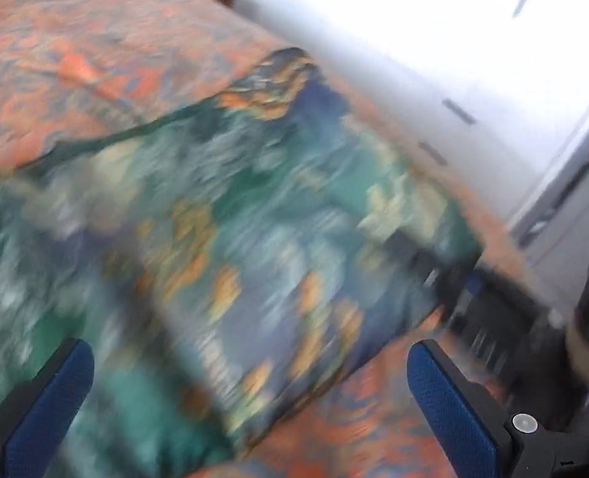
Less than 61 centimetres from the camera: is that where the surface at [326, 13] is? no
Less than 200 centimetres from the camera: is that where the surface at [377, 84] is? yes
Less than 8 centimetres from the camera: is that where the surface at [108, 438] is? no
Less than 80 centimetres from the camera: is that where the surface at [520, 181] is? no
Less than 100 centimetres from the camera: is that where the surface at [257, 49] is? yes
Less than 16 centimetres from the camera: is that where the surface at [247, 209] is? no
